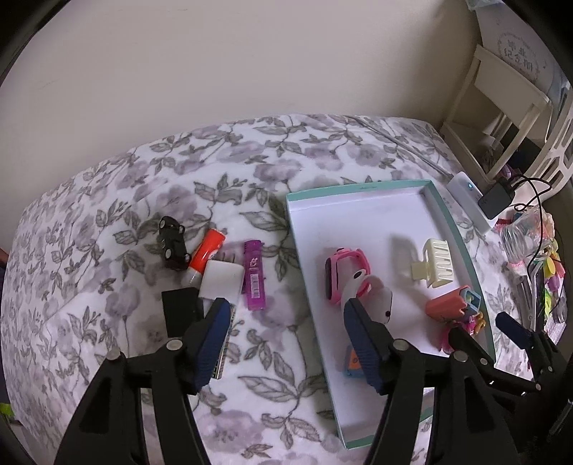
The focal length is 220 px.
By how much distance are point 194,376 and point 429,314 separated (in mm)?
256

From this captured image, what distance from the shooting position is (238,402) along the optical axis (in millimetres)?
184

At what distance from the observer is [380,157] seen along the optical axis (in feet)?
1.057

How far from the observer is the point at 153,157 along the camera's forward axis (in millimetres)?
332

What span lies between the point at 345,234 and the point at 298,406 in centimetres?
20.5

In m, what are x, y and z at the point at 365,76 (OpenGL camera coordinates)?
(0.160, 0.340, -0.323)

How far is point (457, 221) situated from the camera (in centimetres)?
27.8

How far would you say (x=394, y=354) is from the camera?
0.232ft

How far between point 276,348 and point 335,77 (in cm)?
45.8

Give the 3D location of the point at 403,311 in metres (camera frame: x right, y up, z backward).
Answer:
(0.137, -0.076, -0.221)

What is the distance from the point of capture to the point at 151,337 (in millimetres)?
209

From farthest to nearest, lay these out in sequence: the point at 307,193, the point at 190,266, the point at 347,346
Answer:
the point at 307,193 > the point at 190,266 > the point at 347,346

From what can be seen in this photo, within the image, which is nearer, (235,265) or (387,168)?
(235,265)

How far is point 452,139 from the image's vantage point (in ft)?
1.314

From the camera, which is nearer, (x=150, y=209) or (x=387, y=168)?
(x=150, y=209)

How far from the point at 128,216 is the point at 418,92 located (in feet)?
2.084

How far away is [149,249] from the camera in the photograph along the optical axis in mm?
253

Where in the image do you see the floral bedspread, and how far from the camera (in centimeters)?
[268,160], 31.8 centimeters
